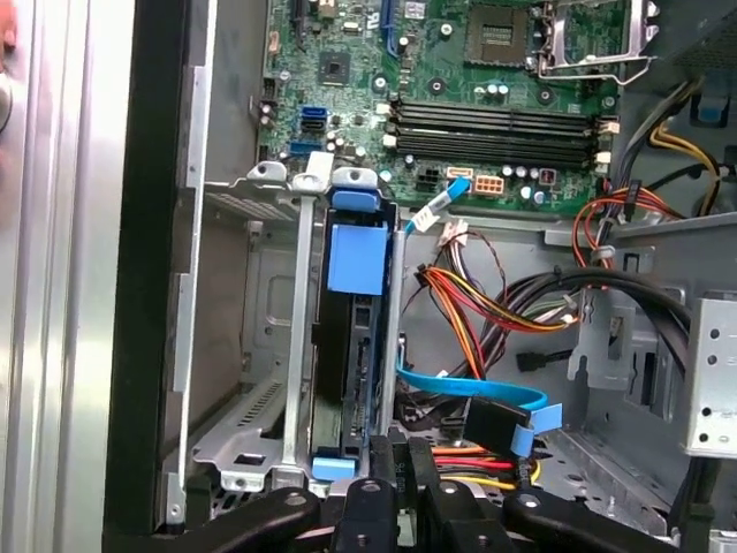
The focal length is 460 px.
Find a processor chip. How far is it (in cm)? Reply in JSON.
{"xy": [498, 28], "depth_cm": 31.1}
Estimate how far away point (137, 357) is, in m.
0.16
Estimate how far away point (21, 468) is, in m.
0.34
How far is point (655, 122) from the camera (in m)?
0.30
